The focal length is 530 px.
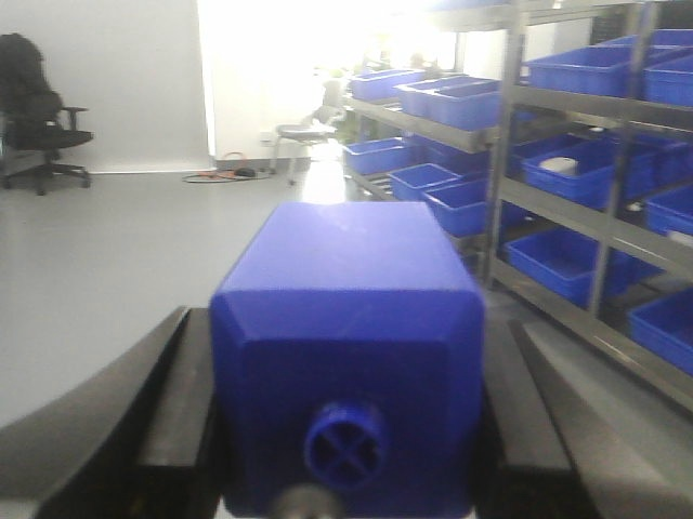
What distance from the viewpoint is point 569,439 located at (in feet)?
0.239

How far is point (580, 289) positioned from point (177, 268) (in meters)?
1.815

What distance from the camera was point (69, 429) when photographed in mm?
68

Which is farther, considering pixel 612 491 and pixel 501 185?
pixel 501 185

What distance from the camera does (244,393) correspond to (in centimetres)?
7.7

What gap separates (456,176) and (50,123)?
9.127 feet

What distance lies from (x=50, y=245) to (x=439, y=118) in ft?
6.997

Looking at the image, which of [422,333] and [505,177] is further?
[505,177]

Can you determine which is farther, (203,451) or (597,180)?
(597,180)

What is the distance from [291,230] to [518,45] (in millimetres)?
2255

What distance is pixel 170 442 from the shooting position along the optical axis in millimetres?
74

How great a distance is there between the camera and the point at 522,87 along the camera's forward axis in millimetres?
2130

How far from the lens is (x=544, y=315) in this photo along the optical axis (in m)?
2.297

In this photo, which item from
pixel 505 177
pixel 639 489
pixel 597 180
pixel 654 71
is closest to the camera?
pixel 639 489

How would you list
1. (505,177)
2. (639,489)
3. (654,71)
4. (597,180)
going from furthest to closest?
(505,177) → (597,180) → (654,71) → (639,489)

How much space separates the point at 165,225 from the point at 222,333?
329.0cm

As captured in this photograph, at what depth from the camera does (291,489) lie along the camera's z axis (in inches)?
3.24

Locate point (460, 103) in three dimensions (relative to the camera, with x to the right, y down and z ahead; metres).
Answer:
(0.583, -0.605, 2.451)

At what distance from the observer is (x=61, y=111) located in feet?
12.877

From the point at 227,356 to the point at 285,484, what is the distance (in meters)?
0.023

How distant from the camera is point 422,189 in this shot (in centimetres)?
285.9

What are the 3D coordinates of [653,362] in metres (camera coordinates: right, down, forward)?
(1.033, 0.411, 1.737)

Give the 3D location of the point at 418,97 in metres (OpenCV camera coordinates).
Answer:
(0.445, -0.717, 2.789)
